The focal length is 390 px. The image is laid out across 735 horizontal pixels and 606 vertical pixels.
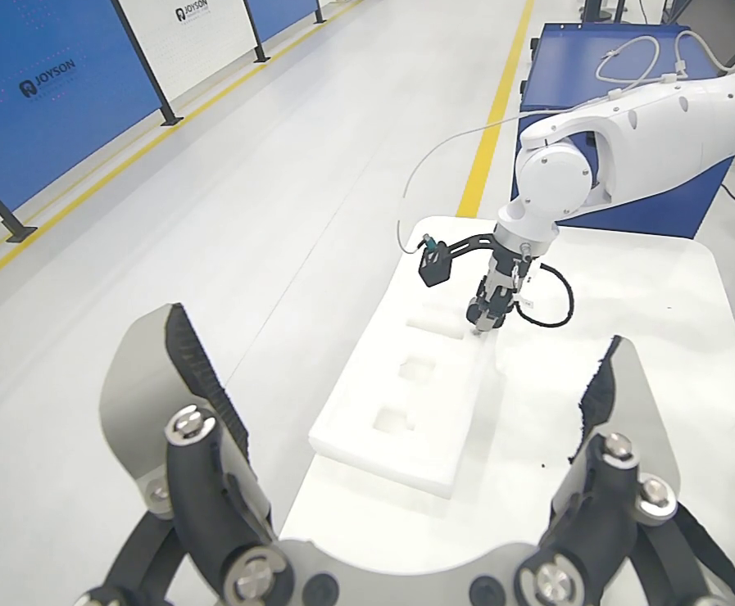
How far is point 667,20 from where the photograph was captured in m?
2.952

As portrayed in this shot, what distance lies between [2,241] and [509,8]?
5005mm

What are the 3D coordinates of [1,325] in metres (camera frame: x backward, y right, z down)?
(-1.891, -1.711, 0.103)

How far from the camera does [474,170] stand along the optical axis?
2.117 metres

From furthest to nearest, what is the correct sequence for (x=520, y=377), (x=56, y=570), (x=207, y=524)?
(x=56, y=570), (x=520, y=377), (x=207, y=524)

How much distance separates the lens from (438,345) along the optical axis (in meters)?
0.609

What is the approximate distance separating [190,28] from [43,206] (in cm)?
187.6

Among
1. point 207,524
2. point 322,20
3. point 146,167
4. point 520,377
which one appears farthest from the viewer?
point 322,20

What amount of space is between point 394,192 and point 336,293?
29.99 inches

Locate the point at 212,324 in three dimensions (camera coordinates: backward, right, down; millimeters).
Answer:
(-1641, -623, 89)

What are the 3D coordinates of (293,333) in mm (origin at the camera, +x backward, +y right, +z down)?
(-1534, -280, 119)

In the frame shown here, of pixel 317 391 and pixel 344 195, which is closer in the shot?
pixel 317 391

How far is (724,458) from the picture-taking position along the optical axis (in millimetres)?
440

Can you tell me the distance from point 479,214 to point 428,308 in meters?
1.342

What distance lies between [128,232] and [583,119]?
2.422 m

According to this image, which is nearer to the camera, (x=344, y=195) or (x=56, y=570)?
(x=56, y=570)

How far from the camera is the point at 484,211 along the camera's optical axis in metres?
1.859

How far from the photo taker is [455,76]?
10.074 ft

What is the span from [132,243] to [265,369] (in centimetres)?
126.0

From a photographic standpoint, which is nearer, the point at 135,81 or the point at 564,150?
the point at 564,150

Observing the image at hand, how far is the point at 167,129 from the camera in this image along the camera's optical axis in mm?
3231

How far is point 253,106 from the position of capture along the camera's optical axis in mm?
3280

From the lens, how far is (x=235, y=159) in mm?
2660
